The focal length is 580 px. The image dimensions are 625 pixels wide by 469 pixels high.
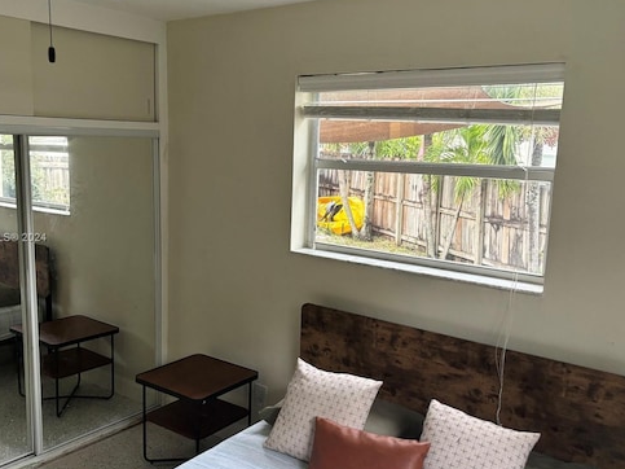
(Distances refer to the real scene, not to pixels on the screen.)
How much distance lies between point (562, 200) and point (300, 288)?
140cm

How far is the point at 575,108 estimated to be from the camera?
234 centimetres

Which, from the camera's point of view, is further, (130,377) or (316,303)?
(130,377)

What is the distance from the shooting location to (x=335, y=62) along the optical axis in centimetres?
293

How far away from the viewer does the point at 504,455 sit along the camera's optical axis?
219cm

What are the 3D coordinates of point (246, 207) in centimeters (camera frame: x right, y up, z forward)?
(-38, 15, 336)

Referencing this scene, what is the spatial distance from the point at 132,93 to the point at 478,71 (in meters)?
2.06

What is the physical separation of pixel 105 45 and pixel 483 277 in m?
2.43

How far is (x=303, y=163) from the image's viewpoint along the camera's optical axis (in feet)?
10.5

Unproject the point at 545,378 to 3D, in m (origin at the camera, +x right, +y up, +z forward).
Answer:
(0.95, -0.59, 2.41)

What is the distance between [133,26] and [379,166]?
1693 mm

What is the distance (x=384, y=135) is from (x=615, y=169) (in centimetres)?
109

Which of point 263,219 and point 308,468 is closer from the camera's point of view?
point 308,468

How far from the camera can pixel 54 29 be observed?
307cm

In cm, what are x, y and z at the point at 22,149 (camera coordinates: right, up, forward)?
(-151, 44, 300)

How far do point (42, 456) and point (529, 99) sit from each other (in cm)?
317

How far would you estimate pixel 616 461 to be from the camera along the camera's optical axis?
7.52ft

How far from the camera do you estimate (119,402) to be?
12.4 ft

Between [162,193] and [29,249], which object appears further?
[162,193]

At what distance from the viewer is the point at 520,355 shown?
8.11 ft

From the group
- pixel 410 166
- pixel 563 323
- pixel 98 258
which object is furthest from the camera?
pixel 98 258

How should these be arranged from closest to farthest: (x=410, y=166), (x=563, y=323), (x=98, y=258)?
(x=563, y=323), (x=410, y=166), (x=98, y=258)

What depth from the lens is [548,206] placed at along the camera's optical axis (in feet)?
8.33
